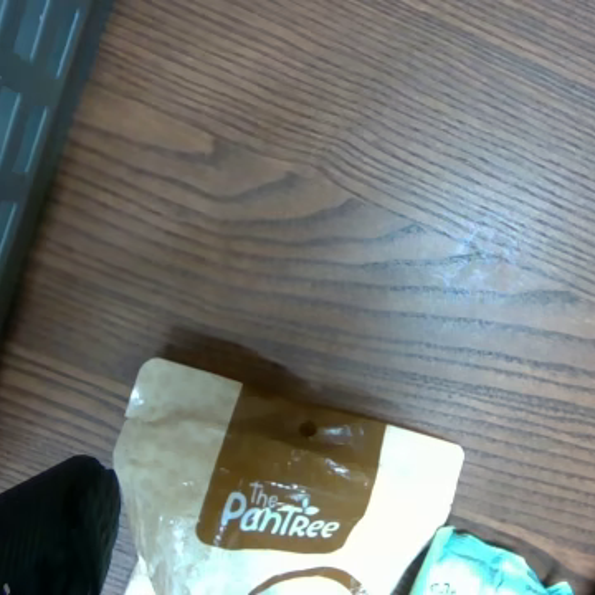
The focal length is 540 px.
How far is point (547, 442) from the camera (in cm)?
26.7
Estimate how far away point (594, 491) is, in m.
0.27
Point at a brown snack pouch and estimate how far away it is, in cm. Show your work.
Pixel: (288, 495)
Endpoints: (114, 464), (419, 551)
Size in pixels = sqrt((419 - 114)**2 + (551 - 464)**2) = 317 px
Real size ~ 14.3 cm
Depth = focal length * real size / size in pixels = 540 * 14.3 / 317 = 24.4 cm
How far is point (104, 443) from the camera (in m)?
0.25
